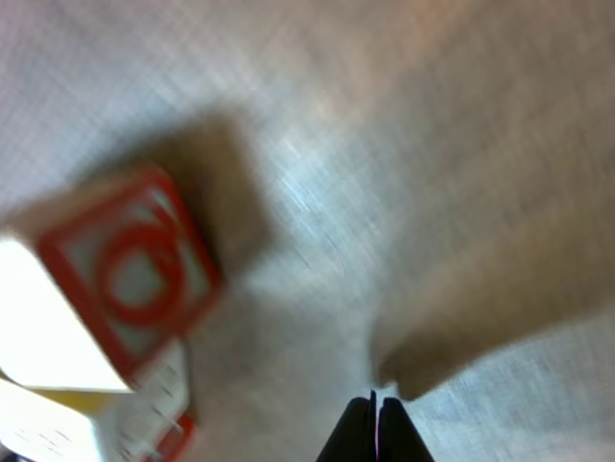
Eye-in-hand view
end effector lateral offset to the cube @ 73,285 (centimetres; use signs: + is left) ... 4.5
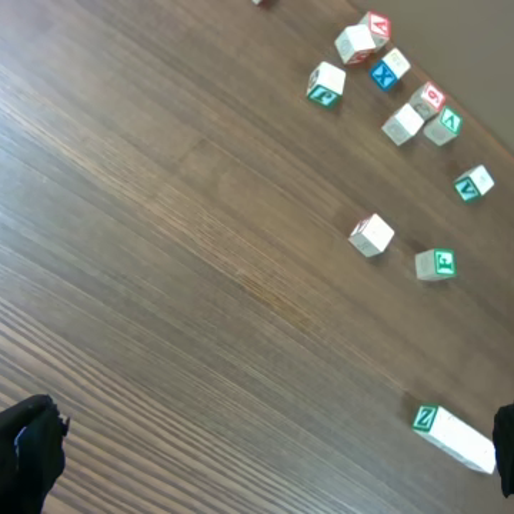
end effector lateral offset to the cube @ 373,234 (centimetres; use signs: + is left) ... -8.8
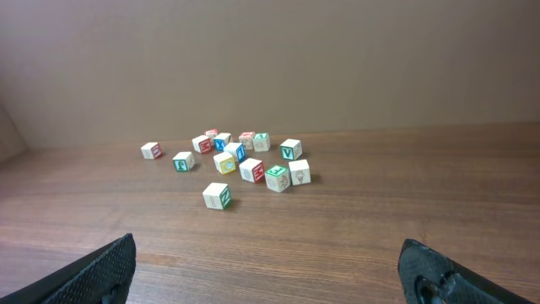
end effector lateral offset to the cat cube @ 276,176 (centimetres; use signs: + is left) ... -1.2
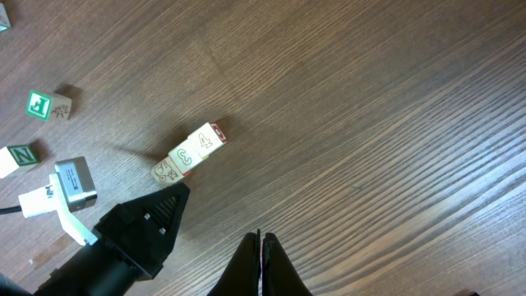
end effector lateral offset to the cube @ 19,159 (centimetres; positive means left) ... 30.1
